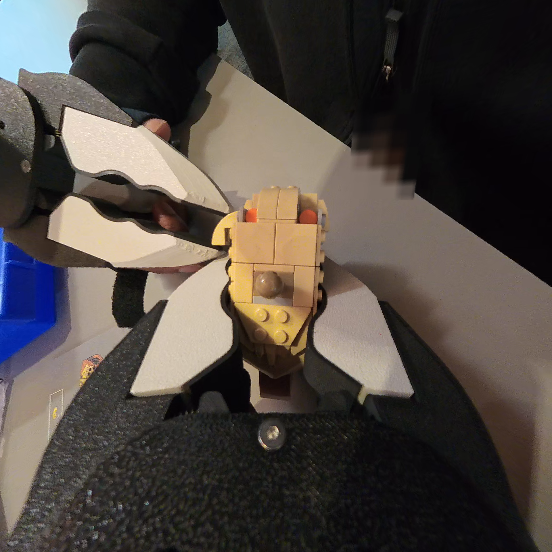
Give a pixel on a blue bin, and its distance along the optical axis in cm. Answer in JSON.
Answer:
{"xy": [24, 286], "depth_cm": 23.1}

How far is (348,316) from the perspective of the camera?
84 mm

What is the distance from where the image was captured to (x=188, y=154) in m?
0.254

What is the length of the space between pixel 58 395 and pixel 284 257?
0.910 feet

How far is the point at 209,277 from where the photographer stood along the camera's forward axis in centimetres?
10.4

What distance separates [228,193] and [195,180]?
0.378 feet

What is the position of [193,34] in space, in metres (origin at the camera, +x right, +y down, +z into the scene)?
(-0.081, -0.237, 0.228)

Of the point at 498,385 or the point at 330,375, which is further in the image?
the point at 498,385

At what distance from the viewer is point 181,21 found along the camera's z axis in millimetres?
213

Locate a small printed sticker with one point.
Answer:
[89, 369]

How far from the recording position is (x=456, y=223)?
0.143 metres

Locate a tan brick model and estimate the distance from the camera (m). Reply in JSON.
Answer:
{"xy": [276, 254], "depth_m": 0.090}

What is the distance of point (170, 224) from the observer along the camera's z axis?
178 mm

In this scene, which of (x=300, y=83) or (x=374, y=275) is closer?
(x=374, y=275)

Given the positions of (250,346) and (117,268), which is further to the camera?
(117,268)

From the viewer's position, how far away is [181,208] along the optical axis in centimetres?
20.2

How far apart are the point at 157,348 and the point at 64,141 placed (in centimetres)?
11.9

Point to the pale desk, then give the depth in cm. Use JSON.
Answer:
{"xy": [418, 298], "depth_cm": 14.0}

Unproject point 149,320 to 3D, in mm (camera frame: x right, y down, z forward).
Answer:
(-45, 16, 82)

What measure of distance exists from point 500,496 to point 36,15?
5.452 ft

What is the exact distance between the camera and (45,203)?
121mm
